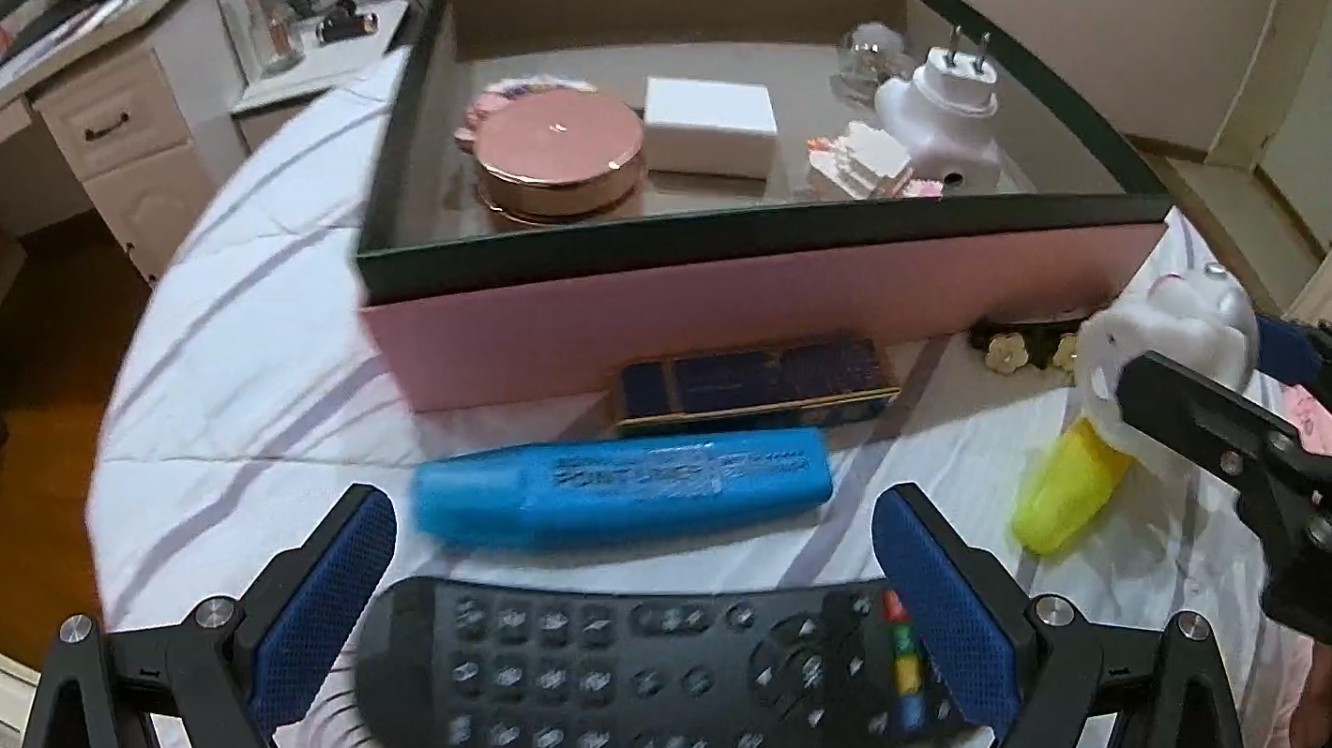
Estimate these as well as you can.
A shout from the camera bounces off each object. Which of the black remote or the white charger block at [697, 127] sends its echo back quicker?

The black remote.

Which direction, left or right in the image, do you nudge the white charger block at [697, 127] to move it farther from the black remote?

Right.

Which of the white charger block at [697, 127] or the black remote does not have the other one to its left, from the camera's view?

The black remote.

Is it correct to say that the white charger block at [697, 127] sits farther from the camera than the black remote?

Yes.

